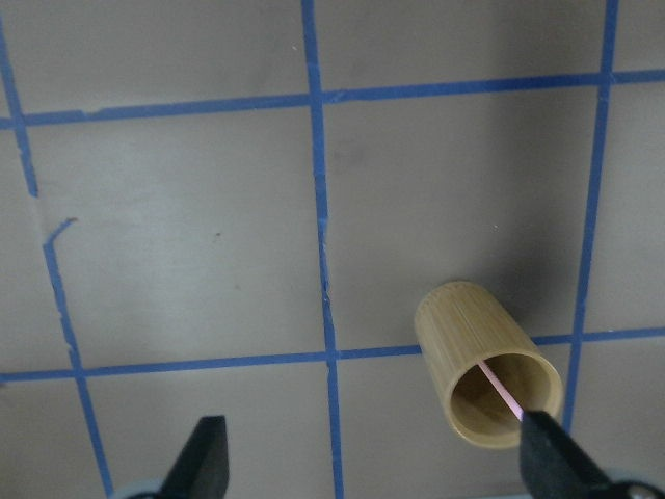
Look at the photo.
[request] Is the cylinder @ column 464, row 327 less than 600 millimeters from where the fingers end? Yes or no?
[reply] Yes
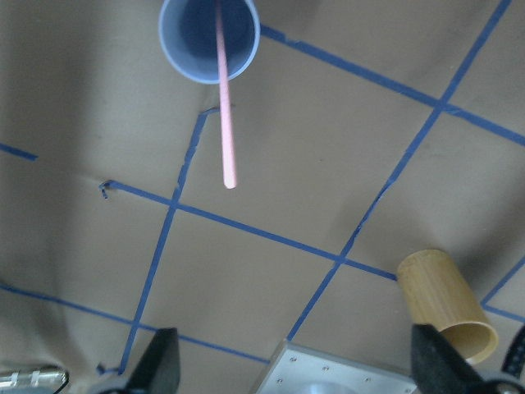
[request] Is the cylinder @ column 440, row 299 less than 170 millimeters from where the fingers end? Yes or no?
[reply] No
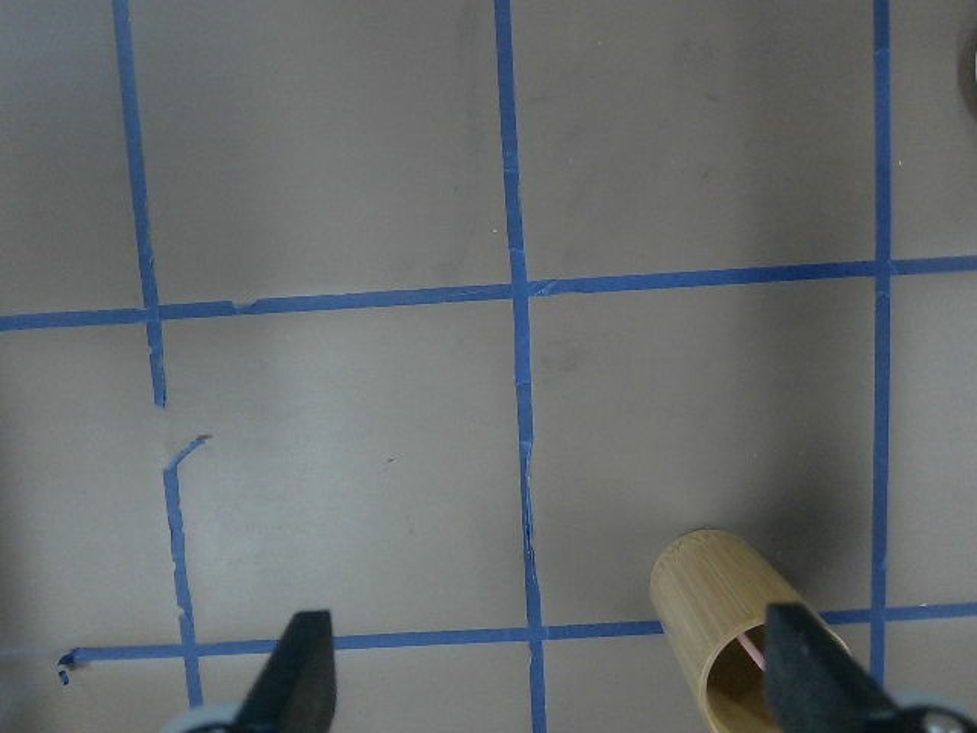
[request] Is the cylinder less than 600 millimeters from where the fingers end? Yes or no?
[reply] Yes
